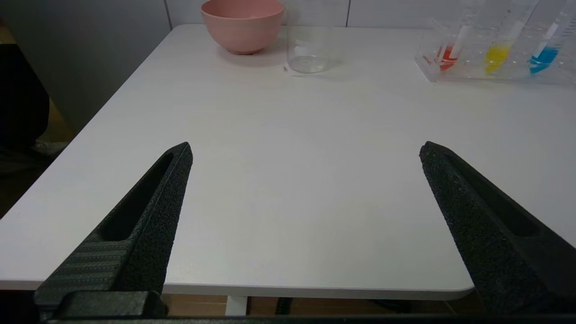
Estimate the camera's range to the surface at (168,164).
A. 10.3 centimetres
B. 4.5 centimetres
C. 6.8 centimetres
A.
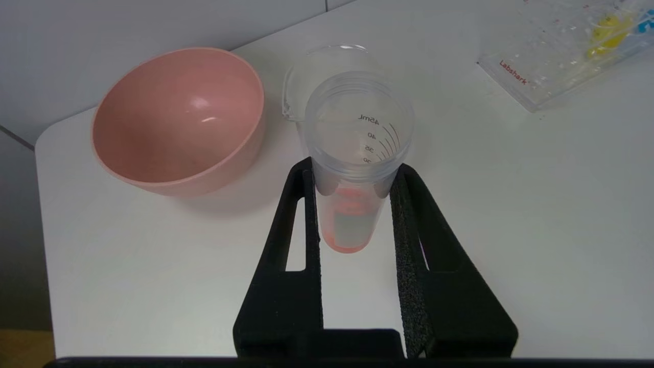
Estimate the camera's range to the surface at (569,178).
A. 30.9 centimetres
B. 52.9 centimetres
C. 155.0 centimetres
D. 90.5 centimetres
A.
